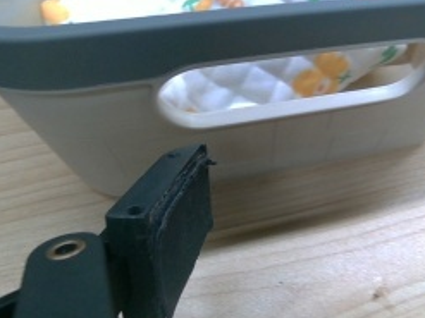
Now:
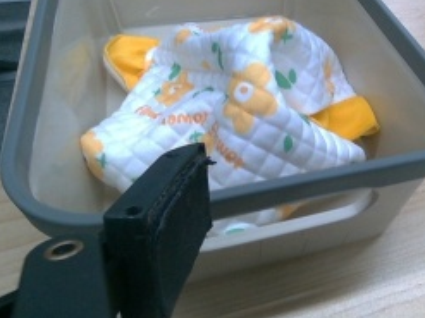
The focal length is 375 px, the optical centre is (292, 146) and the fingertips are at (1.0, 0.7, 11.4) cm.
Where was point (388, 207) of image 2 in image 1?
out of view
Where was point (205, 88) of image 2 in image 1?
out of view
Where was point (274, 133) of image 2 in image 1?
out of view
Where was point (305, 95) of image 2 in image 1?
out of view
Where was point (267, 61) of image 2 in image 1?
out of view
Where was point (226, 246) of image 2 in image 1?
[227, 124]
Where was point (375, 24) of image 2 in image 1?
out of view
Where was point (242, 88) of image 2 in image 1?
out of view
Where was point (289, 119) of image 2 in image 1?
out of view
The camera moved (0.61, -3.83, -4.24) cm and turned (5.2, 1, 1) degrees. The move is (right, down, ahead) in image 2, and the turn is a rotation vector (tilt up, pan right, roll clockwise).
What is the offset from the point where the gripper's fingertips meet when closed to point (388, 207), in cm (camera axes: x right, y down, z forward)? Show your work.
Same point in image 1: out of view, so can't triangulate
Estimated depth ≈ 18.5 cm
Right of the camera = (x - centre x) × depth / focal length = (388 - 292) × 18.5 / 375 = 4.7 cm
Down from the camera = (y - centre y) × depth / focal length = (207 - 146) × 18.5 / 375 = 3.0 cm
From the fingertips = (right, down, depth) - fingertips = (4.7, 3.0, 18.5) - (1.0, 0.7, 11.4) = (3.7, 2.3, 7.1) cm
Is that point where the fingertips would close? no
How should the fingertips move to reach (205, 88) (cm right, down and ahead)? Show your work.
Same point in image 1: out of view, so can't triangulate
Estimated depth ≈ 22.0 cm
Right of the camera = (x - centre x) × depth / focal length = (205 - 292) × 22.0 / 375 = -5.1 cm
Down from the camera = (y - centre y) × depth / focal length = (88 - 146) × 22.0 / 375 = -3.4 cm
From the fingertips = (right, down, depth) - fingertips = (-5.1, -3.4, 22.0) - (1.0, 0.7, 11.4) = (-6.1, -4.1, 10.6) cm
Is that point where the fingertips would close? no
